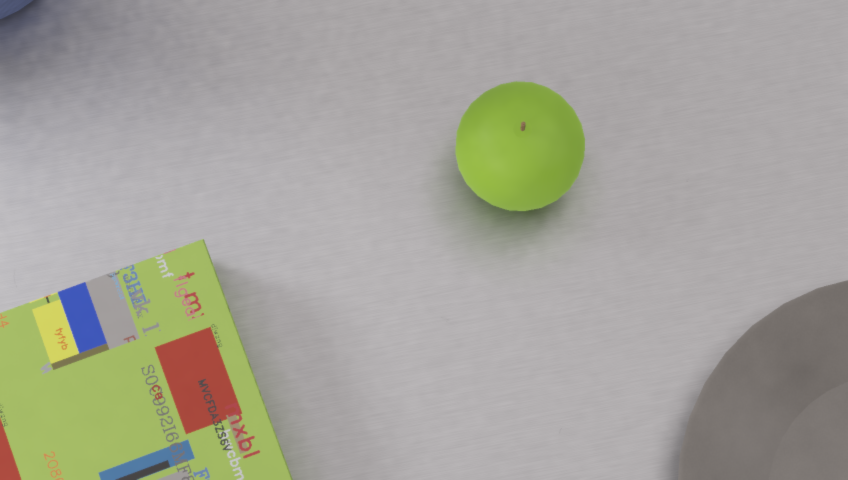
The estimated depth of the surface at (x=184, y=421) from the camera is 1.34 metres.
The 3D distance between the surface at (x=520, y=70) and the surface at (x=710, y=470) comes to 0.26 metres.
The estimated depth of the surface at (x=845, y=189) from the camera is 1.43 metres.
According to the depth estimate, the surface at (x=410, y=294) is 1.41 metres from the camera.
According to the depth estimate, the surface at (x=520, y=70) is 1.44 metres from the camera.
